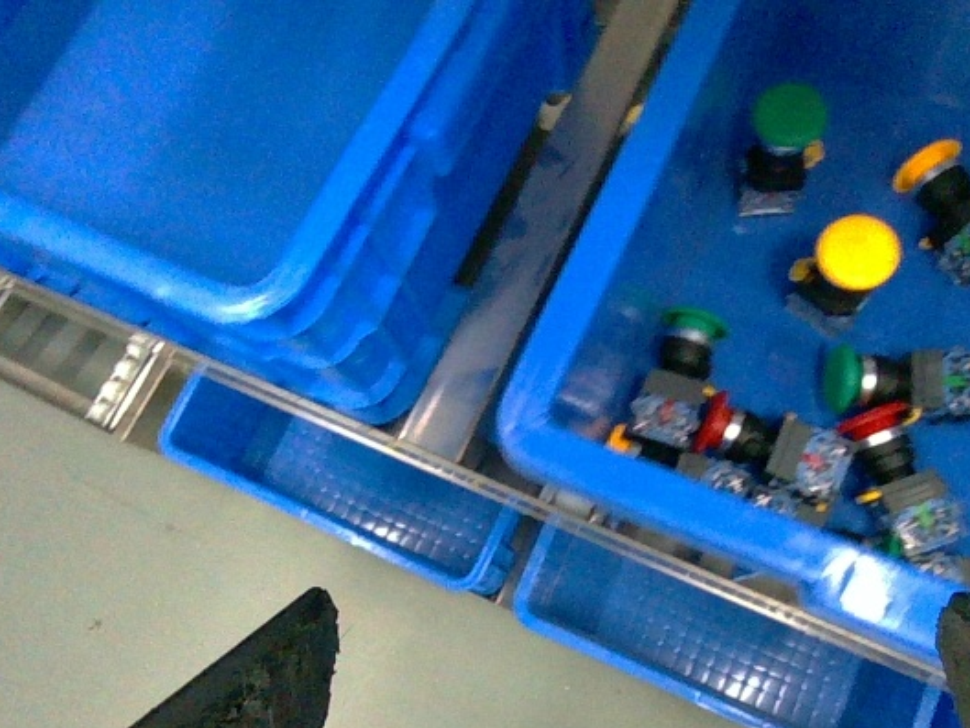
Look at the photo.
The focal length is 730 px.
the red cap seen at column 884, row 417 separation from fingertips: 31 cm
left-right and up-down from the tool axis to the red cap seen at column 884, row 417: right 15 cm / down 10 cm
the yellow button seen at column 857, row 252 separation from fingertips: 30 cm
